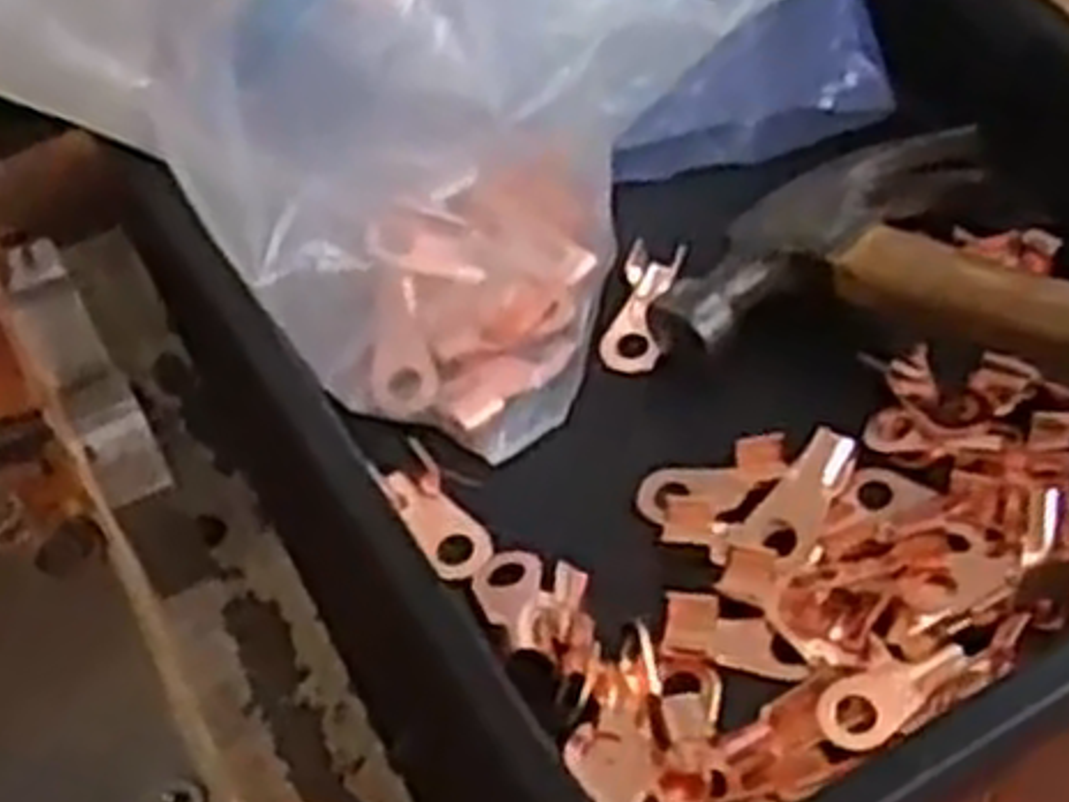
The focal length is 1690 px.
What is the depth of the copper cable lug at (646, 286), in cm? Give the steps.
Endpoints: (642, 241), (613, 372)
Actual size: about 4.0 cm
Apparent size = sqrt((642 - 613)^2 + (372 - 241)^2) = 134 px
Distance from the camera = focal length * actual size / apparent size = 1690 * 4.0 / 134 = 50.4 cm
